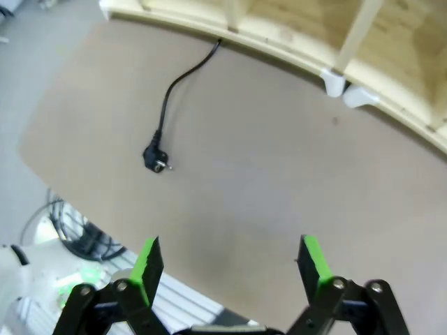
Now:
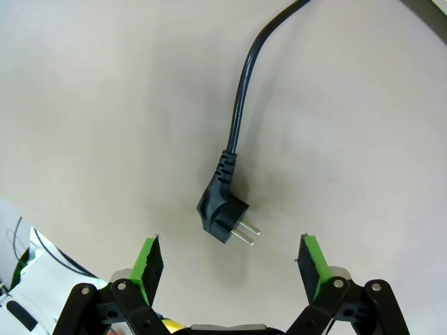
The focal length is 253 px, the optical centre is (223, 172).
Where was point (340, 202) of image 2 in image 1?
[215, 153]
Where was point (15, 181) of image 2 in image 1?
[47, 160]
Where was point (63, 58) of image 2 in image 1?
[91, 96]
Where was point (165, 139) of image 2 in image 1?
[133, 130]
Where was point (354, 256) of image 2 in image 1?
[231, 188]
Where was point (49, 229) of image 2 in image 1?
[61, 186]
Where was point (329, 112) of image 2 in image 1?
[205, 112]
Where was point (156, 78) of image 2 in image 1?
[132, 104]
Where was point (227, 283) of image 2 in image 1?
[156, 208]
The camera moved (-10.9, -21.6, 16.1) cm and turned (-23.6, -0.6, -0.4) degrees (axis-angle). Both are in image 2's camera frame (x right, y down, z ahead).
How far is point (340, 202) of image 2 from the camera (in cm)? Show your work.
In image 1: (215, 153)
Lens distortion: too large to triangulate
Depth ≈ 19.9 cm
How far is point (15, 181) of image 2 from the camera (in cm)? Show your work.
In image 1: (47, 160)
Lens distortion: too large to triangulate
Depth ≈ 23.7 cm
